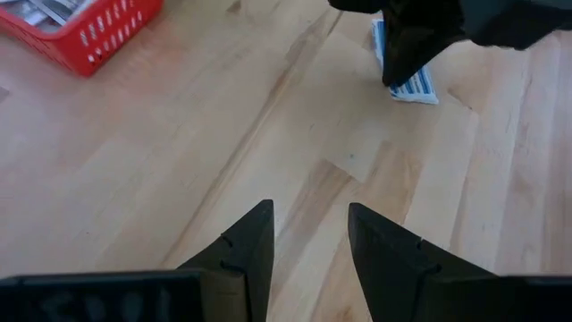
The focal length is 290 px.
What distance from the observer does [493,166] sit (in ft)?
0.910

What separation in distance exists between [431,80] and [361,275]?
264mm

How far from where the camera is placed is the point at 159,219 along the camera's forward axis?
18.5cm

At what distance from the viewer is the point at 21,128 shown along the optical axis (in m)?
0.180

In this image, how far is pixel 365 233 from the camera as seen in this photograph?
0.287ft

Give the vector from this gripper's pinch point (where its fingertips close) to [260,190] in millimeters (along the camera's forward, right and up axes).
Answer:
(100, -30, 0)

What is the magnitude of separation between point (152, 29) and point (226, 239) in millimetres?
218

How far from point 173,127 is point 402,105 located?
20.2cm

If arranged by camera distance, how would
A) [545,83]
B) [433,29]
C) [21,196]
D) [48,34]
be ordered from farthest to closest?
[545,83]
[433,29]
[21,196]
[48,34]

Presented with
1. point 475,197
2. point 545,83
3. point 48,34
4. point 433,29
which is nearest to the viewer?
point 48,34

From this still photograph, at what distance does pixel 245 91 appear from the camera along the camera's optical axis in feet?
0.760

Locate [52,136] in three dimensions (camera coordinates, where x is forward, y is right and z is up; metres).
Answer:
(0.184, -0.152, 0.018)

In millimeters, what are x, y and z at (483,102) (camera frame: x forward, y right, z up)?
(303, 207, 65)

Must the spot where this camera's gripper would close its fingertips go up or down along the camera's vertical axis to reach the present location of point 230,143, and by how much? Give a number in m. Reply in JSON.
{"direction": "up", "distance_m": 0.034}

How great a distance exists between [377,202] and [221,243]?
0.598 feet

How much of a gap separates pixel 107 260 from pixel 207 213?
6.3cm

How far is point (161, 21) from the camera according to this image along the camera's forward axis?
0.760 feet

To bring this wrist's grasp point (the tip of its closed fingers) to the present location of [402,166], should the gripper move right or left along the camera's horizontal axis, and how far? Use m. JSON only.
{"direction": "right", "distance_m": 0.088}

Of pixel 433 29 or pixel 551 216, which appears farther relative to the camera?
pixel 551 216

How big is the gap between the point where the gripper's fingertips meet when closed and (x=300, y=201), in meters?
0.105

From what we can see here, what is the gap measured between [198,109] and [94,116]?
0.069 m

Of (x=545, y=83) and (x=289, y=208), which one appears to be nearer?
(x=289, y=208)

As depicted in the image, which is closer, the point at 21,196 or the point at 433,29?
the point at 21,196

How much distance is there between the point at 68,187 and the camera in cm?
17.7

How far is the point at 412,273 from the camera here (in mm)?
62

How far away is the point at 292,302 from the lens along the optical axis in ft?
0.625

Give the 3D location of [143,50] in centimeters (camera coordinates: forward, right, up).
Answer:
(22.0, -11.1, 8.7)
